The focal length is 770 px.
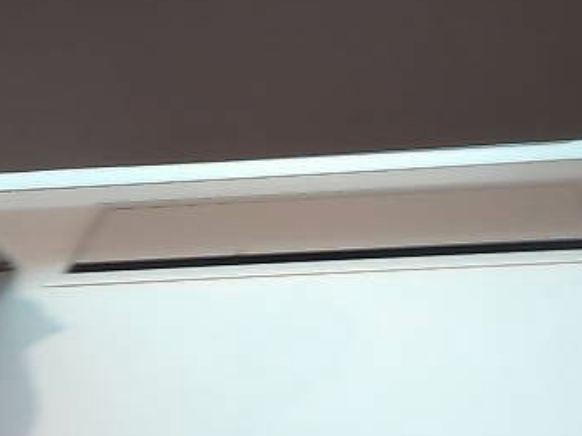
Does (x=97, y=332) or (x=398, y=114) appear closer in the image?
(x=97, y=332)

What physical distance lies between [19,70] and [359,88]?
0.872ft

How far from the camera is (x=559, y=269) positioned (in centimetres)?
49.1

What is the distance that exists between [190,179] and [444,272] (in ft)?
0.826

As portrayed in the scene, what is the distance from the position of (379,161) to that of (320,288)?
167 millimetres

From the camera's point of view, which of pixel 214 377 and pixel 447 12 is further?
pixel 447 12

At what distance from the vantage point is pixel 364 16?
1.867 ft

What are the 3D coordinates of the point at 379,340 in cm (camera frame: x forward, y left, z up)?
(45.1, -5.2, -7.2)

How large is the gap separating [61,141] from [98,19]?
0.113m

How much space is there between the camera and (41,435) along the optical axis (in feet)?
1.372

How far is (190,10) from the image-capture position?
0.581 metres

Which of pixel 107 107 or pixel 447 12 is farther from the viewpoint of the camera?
pixel 107 107

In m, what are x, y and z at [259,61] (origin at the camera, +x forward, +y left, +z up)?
(0.597, 0.024, 0.121)

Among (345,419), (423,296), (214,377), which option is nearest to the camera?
(345,419)

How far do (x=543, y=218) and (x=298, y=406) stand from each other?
0.805 feet

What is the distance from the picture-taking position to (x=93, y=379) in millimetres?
453

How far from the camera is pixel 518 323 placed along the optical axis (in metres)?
0.448

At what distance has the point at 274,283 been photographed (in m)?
0.517

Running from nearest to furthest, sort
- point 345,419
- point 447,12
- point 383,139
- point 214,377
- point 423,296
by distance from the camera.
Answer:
point 345,419
point 214,377
point 423,296
point 447,12
point 383,139

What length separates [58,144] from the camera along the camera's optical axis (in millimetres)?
653

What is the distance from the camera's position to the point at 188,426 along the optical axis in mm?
409

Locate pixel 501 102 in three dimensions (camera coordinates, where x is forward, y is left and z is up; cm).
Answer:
(59.5, -16.6, 9.2)

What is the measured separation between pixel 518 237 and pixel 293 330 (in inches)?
6.94
